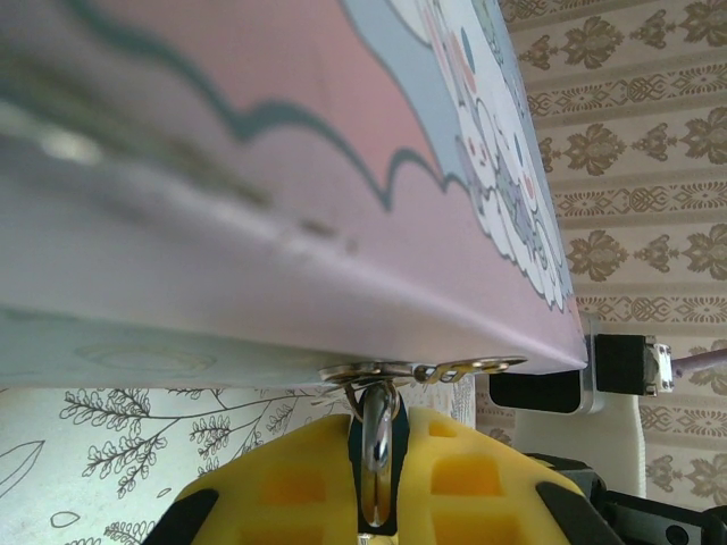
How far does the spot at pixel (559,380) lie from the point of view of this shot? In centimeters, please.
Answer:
Close to 17.6 cm.
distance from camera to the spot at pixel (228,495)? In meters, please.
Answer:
Approximately 0.062 m.
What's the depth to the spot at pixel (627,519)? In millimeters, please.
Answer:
145 mm, roughly.
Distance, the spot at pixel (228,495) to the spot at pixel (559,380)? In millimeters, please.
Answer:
roughly 150 mm
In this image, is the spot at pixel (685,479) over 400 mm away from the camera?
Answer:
Yes.
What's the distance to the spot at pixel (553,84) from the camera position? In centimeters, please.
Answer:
The camera is 60.3 cm from the spot at pixel (553,84).
